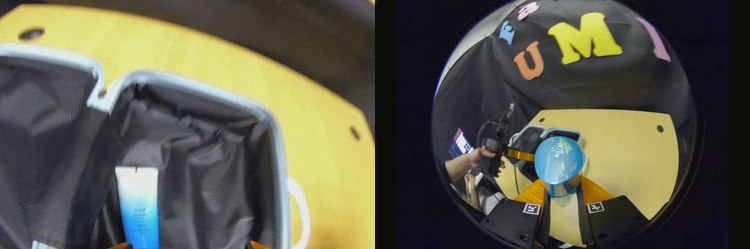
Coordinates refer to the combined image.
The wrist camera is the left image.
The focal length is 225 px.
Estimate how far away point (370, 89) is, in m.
0.52
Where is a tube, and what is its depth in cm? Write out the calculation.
Position in the image: (138, 214)
Opposite edges: (121, 217), (158, 216)
Size in pixels = sqrt((158 - 121)^2 + (217 - 216)^2) = 37 px
Physical size ≈ 3.8 cm
Depth = focal length * physical size / size in pixels = 225 * 3.8 / 37 = 23.1 cm
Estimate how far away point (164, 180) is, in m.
0.26
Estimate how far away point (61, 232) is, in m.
0.14
